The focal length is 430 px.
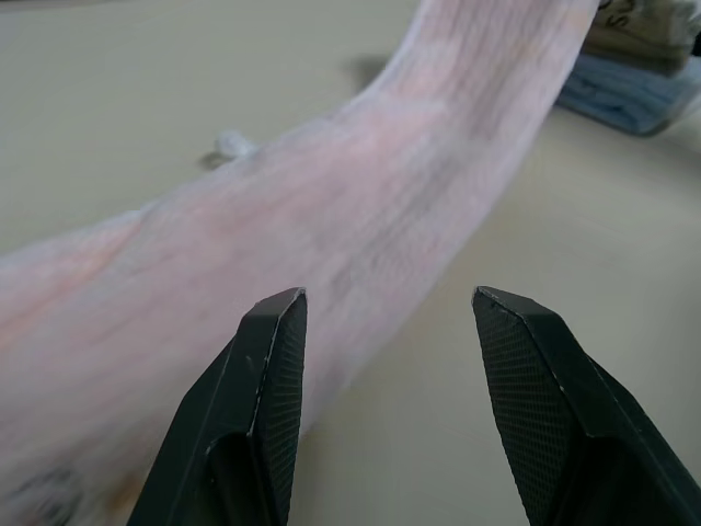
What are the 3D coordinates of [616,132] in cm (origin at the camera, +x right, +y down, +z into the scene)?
(20.7, -10.4, 33.3)

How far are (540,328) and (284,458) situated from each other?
0.049 metres

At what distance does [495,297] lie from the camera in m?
0.092

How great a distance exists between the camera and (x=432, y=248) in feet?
0.604

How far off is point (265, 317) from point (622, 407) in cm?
5.9

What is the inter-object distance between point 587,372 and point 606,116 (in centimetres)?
34.8

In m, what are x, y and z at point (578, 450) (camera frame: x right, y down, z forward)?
(0.032, 0.026, 0.060)

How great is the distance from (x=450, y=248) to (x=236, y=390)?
13.8 cm

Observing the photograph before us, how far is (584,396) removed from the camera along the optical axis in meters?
0.063

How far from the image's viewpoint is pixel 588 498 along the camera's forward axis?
6.2cm

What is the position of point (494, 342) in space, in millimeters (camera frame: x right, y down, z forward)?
(31, 17, 92)

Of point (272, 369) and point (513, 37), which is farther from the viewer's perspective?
point (513, 37)

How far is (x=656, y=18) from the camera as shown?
31.0cm

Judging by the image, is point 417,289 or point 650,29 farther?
point 650,29

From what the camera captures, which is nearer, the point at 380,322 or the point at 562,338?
the point at 562,338

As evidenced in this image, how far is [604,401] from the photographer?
0.063m

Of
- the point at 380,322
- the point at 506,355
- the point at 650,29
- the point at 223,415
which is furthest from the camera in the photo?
the point at 650,29

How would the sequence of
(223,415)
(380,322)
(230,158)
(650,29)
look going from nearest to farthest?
(223,415)
(380,322)
(230,158)
(650,29)

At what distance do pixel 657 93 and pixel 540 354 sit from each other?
1.152 feet

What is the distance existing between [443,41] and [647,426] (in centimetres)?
21.7

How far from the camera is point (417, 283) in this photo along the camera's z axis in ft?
0.567

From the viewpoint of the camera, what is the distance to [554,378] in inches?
2.59

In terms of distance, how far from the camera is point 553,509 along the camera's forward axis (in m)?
0.066
